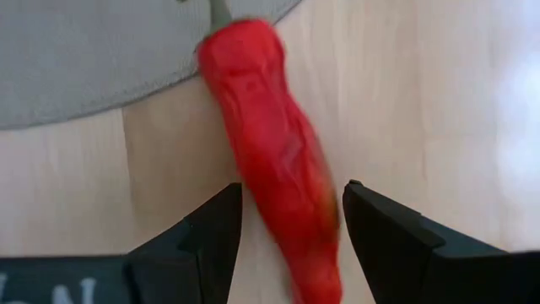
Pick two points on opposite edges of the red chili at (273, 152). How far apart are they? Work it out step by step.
Real size ≈ 3.3 cm
Edge pixels: (237, 167), (317, 135)
Size in pixels = √((317 − 237)² + (167 − 135)²) = 86 px
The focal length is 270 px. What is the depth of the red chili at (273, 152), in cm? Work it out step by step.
Distance = focal length × real size ÷ size in pixels = 270 × 3.3 ÷ 86 = 10.4 cm
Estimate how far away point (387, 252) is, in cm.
7.5
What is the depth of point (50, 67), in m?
0.10
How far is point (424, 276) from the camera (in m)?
0.06
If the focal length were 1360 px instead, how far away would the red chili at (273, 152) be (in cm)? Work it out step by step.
Distance = focal length × real size ÷ size in pixels = 1360 × 3.3 ÷ 86 = 52.2 cm
